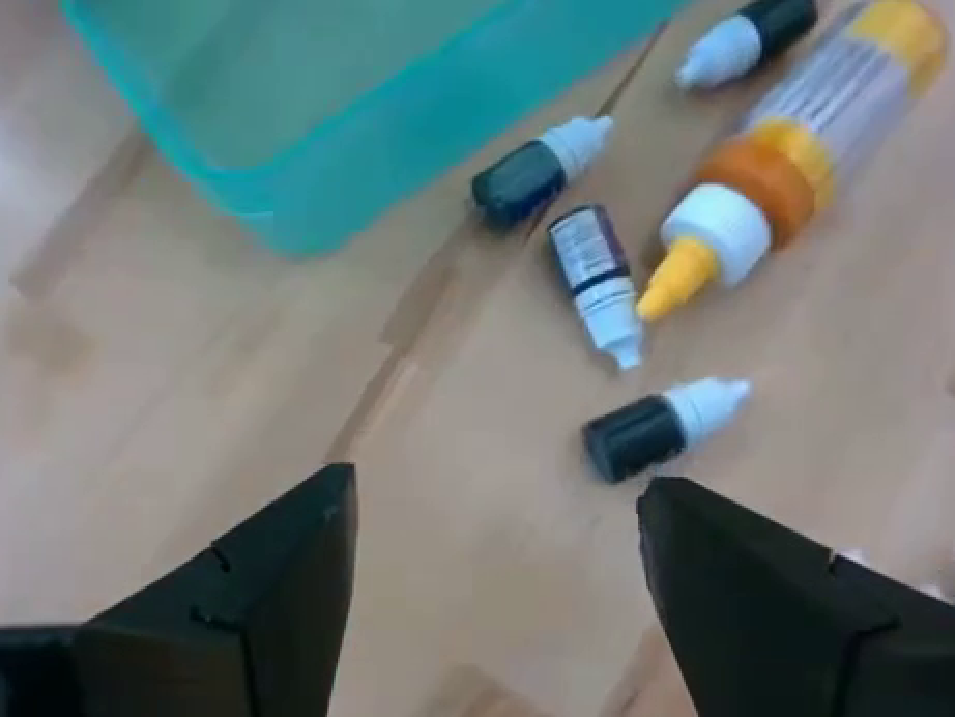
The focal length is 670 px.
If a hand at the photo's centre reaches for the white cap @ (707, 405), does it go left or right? right
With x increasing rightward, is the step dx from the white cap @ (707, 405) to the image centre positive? no
